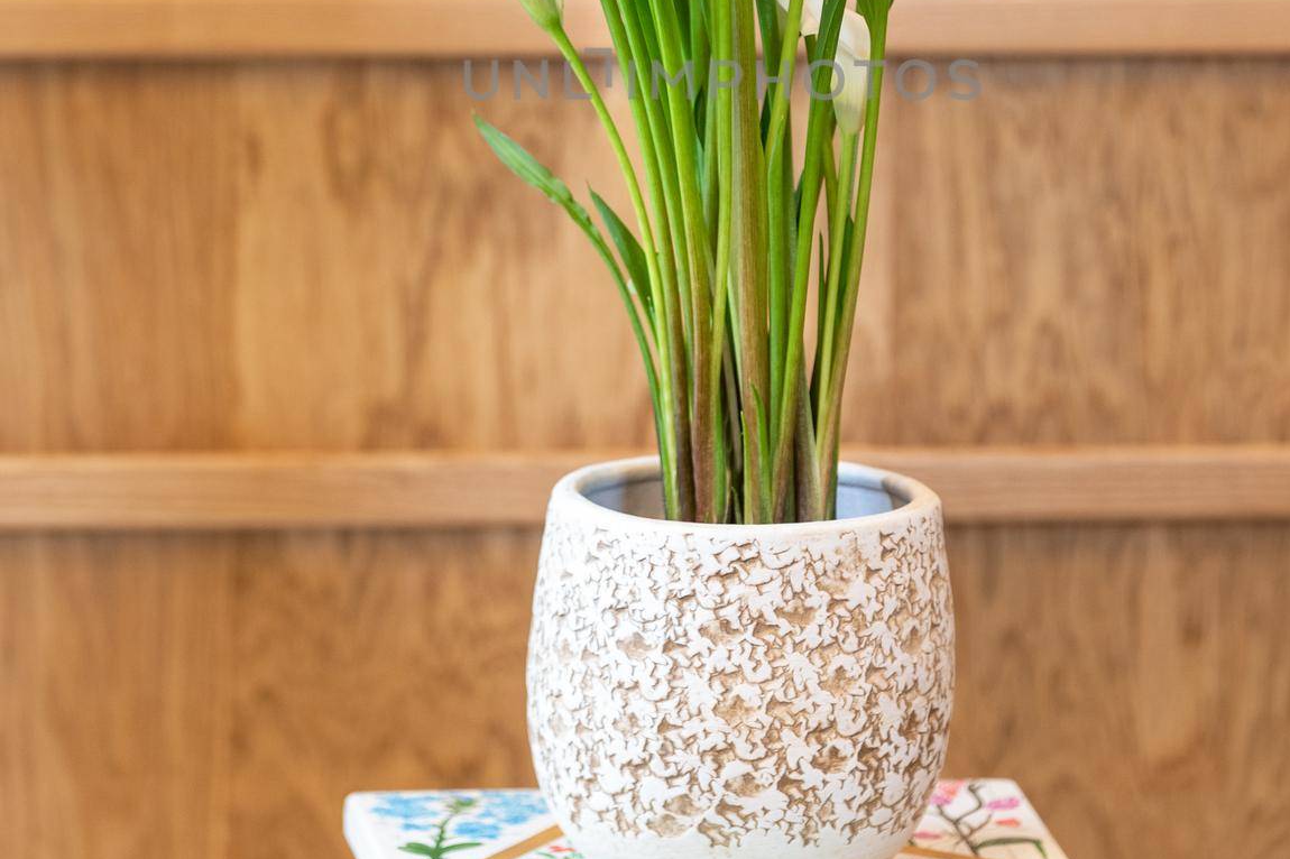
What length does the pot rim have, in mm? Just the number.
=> 162
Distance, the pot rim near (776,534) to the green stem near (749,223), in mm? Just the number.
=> 128
